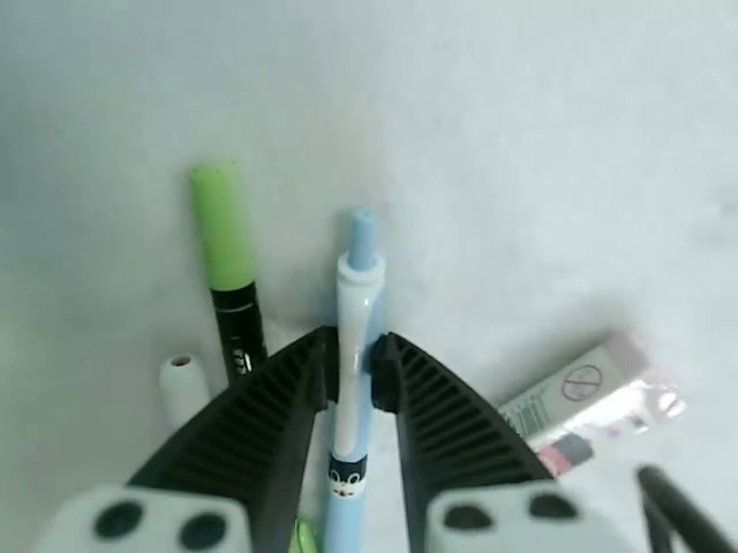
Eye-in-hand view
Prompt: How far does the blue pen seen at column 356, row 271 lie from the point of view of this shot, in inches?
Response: Roughly 5in.

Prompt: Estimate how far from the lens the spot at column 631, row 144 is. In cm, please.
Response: Roughly 12cm from the viewpoint.

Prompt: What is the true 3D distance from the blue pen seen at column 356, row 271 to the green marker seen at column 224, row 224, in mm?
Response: About 34mm apart.

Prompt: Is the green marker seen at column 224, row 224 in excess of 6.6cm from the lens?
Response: yes

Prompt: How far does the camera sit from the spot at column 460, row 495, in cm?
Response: I'd estimate 8cm.

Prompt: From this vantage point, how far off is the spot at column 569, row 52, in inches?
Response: Maybe 4in.

